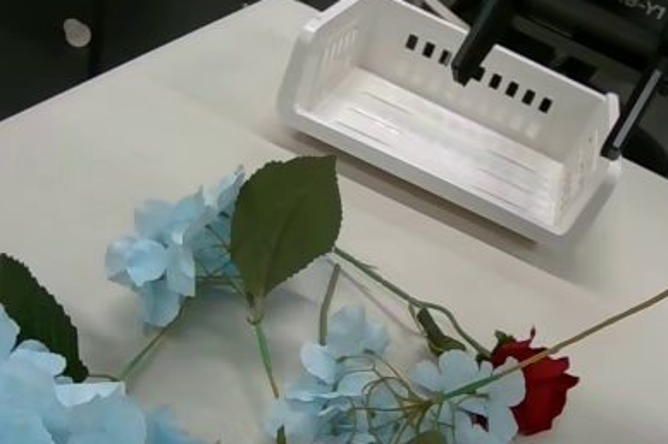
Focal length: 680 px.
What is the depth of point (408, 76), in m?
0.93
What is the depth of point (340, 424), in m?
0.43
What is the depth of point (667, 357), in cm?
68.7
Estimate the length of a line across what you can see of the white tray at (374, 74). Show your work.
Actual size ≈ 36.0 cm
Edges: (301, 39), (611, 187)
Apparent size = √((611 - 301)² + (187 - 39)²) = 344 px
